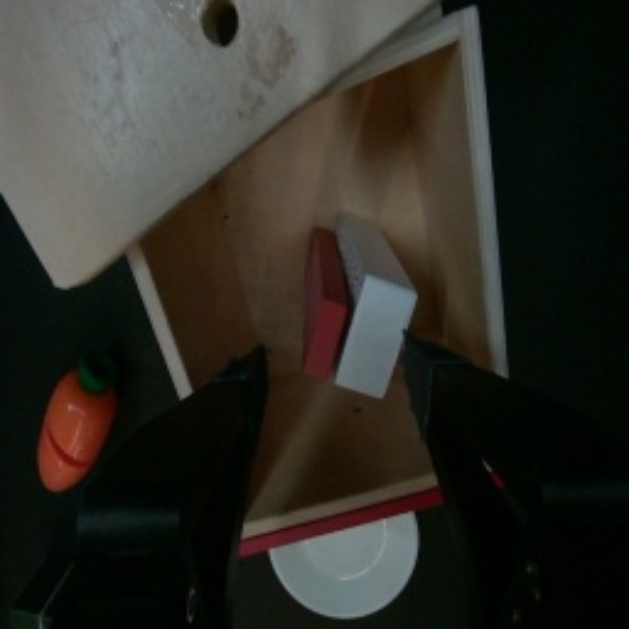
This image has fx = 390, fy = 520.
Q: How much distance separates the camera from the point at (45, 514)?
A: 272 millimeters
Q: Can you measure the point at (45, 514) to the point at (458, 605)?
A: 296 millimeters
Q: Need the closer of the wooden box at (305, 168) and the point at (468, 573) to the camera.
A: The point at (468, 573)
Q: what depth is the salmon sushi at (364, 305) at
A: 138 millimeters
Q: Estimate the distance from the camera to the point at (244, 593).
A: 278 millimeters
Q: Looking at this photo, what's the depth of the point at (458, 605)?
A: 268 millimeters
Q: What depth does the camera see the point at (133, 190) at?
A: 105 millimeters
